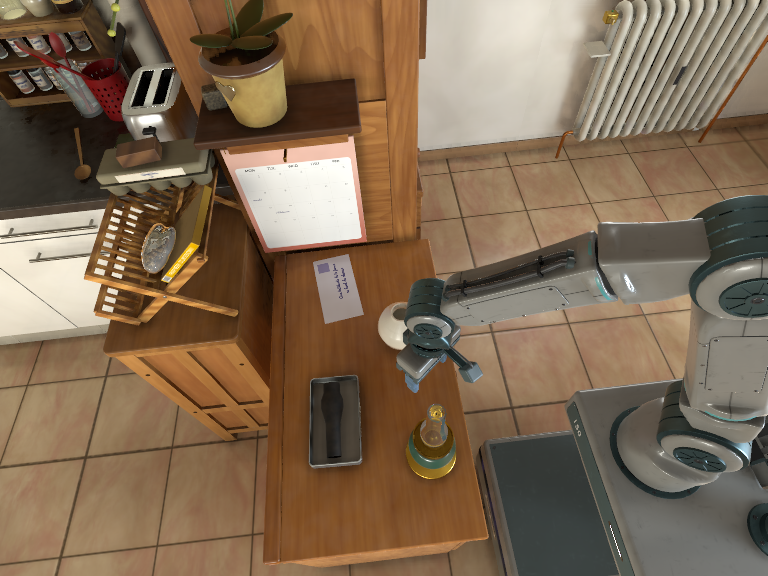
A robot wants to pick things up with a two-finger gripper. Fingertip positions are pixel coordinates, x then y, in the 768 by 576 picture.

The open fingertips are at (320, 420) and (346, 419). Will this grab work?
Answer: Yes

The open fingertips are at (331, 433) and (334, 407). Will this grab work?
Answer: No

